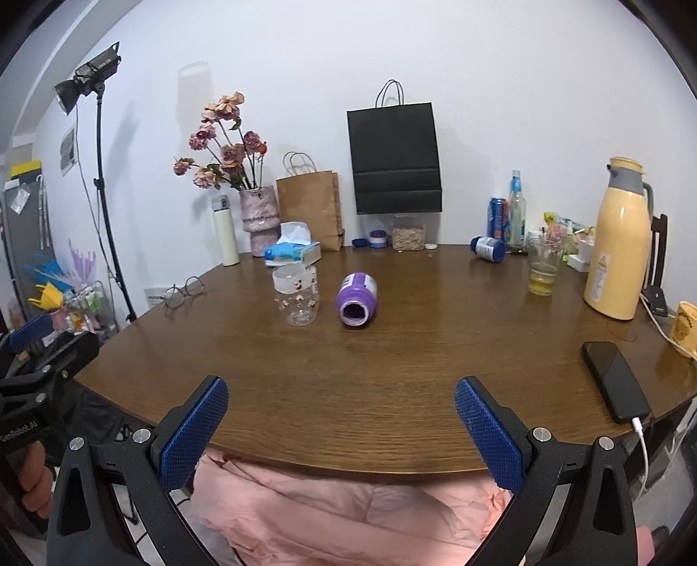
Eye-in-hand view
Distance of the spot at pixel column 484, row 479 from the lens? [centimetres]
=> Roughly 20.1 cm.
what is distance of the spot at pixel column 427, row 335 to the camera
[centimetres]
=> Close to 38.6 cm.
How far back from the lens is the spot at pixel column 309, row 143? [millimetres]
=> About 836 mm.
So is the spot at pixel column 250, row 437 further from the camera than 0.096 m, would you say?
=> yes
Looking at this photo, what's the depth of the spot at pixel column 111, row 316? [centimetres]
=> Looks like 137.4 cm.
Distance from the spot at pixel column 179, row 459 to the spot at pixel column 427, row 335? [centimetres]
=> The distance is about 37.0 cm.
